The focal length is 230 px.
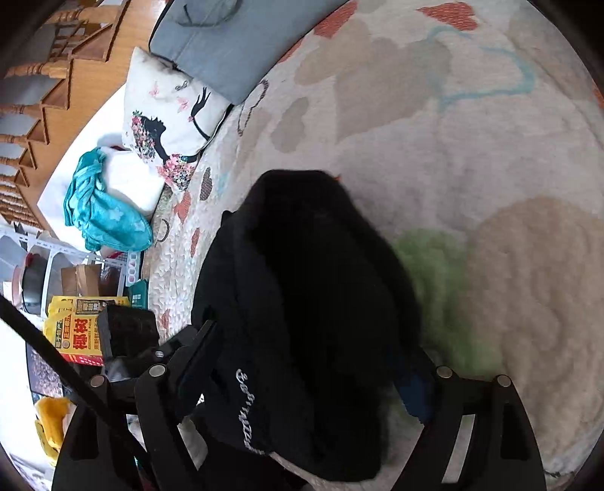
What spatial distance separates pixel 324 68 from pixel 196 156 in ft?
1.397

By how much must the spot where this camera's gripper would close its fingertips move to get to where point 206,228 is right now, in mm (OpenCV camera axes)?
(-177, -96, 288)

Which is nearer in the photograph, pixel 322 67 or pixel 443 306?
pixel 443 306

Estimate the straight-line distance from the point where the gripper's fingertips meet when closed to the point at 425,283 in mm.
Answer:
71

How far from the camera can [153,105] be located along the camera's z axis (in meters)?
0.376

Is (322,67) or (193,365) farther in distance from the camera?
(322,67)

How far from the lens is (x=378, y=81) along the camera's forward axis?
0.132 metres

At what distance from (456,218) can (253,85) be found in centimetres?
41.8

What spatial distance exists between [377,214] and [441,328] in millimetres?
71

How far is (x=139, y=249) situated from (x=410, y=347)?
2.989 ft

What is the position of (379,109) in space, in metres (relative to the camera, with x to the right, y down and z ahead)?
(0.056, -0.105, 0.131)

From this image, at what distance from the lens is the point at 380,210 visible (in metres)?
0.124

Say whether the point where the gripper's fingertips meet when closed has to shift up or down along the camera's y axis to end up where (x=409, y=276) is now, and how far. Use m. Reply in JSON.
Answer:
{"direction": "up", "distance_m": 0.028}

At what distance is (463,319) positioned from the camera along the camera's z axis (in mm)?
77

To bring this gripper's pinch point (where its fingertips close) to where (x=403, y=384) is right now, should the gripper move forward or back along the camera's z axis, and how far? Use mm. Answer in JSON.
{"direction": "back", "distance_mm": 54}

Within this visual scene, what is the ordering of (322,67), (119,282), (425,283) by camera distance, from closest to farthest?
1. (425,283)
2. (322,67)
3. (119,282)

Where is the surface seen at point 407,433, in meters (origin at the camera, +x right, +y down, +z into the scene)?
(0.053, 0.085, 0.081)

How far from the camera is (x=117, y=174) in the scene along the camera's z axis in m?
0.611

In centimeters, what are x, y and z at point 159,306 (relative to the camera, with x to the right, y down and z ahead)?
(-40.2, 13.4, 57.9)

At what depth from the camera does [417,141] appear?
108 mm

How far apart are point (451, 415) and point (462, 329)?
4.1 centimetres

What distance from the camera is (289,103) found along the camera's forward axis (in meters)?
0.223

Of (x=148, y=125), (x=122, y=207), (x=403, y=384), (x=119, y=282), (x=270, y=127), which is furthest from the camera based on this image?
(x=119, y=282)

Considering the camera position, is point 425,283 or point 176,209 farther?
point 176,209

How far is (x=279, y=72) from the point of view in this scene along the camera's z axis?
0.269m

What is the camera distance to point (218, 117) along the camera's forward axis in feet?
1.369

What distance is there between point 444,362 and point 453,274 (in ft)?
0.127
